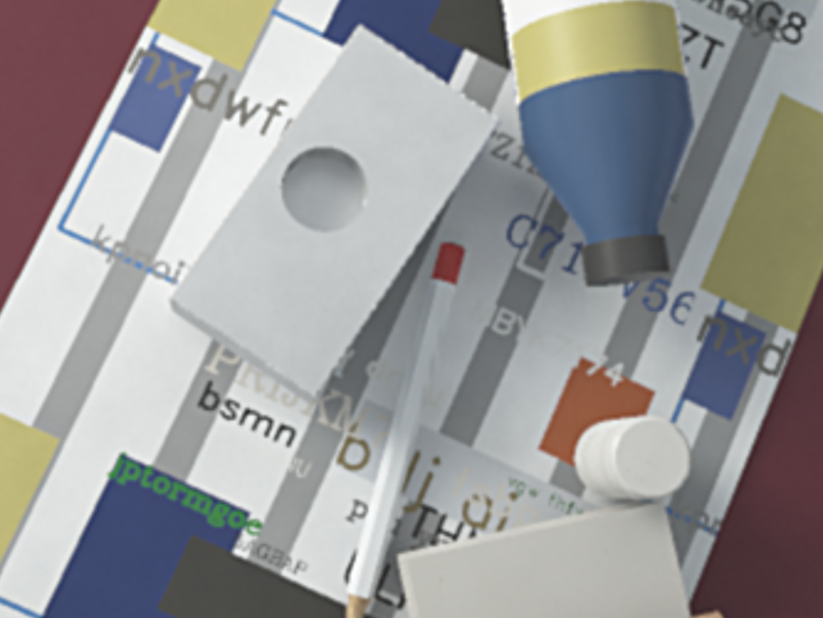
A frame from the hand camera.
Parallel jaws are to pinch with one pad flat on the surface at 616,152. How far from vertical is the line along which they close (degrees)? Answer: 30
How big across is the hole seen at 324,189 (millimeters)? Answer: 29
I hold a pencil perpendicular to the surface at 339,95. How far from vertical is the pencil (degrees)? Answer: 0
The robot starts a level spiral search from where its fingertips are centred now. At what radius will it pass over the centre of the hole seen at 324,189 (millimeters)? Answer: 121
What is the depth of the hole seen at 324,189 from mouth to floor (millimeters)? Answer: 15
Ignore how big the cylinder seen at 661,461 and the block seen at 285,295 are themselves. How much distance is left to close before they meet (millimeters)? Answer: 90
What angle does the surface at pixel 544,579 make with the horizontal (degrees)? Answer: 0
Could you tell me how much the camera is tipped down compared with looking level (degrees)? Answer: 80
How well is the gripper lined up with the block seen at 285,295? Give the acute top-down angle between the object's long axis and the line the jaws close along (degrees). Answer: 57
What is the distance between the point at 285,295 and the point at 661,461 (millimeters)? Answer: 136
